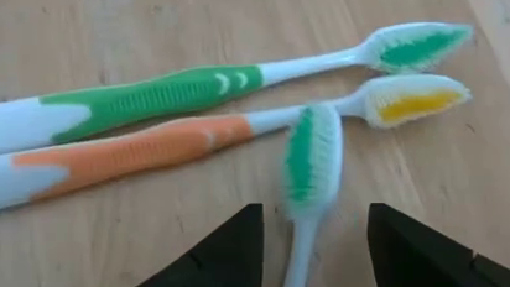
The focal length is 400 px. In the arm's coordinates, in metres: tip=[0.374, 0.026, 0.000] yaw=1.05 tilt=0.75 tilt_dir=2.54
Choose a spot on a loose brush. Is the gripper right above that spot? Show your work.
Loose brush: at (305, 193)
Where the gripper would land: (315, 218)
Gap right in the picture ~ -0.005 m
Gap up in the picture ~ 0.004 m
Picture right, in the arm's axes = (cos(yaw), sin(yaw)) = (cos(1.05), sin(1.05)) = (0.498, 0.867)
Picture up, in the arm's axes = (-sin(yaw), cos(yaw)) = (-0.867, 0.498)
Move = gap right * picture right + gap up * picture up = -0.005 * (0.498, 0.867) + 0.004 * (-0.867, 0.498) = (-0.006, -0.002) m
New position = tip + move = (0.374, 0.026) + (-0.006, -0.002) = (0.368, 0.024) m
Distance to move = sqrt((-0.006)**2 + (-0.002)**2) = 0.006 m
Lined up (within 0.02 m)? 0.006 < 0.02, so yes
